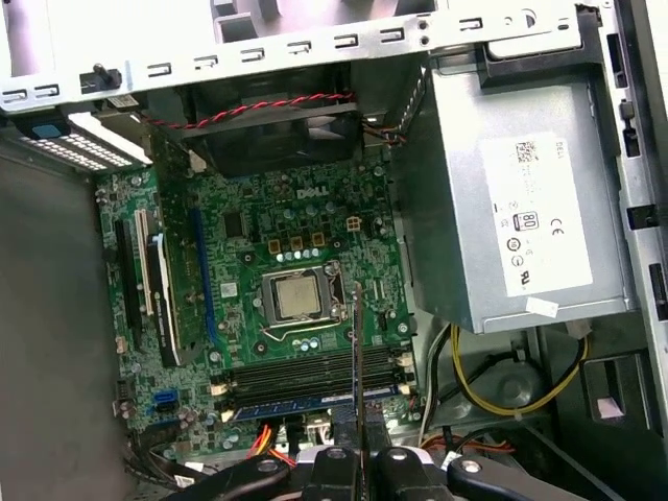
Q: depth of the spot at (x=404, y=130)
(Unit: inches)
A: 11.1
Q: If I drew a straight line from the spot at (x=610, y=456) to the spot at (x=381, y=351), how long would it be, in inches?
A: 6.4
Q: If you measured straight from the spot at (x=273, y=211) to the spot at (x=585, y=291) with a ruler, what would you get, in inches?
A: 9.1
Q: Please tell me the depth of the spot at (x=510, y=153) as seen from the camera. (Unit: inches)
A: 8.1
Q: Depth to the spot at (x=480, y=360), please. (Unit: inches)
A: 13.8
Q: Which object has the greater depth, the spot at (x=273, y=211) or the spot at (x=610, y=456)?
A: spot at (x=273, y=211)
